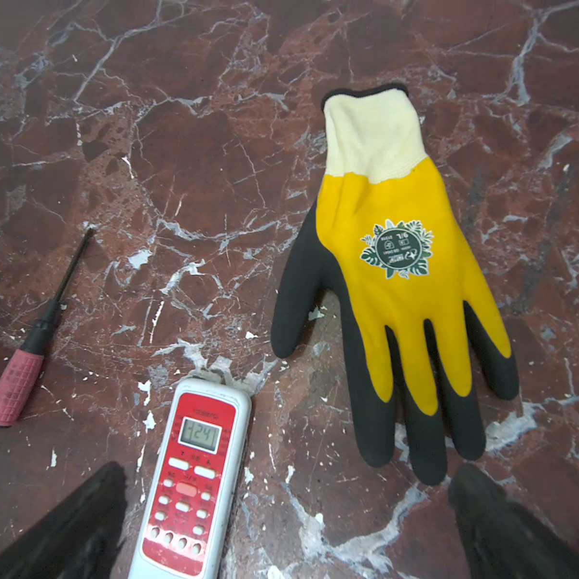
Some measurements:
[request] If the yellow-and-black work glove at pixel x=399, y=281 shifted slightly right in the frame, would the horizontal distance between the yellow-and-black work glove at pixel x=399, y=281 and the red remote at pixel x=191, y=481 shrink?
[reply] No.
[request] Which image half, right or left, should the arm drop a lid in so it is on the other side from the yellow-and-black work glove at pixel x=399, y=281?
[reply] Left.
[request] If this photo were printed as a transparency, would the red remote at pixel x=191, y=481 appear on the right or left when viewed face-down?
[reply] Right.
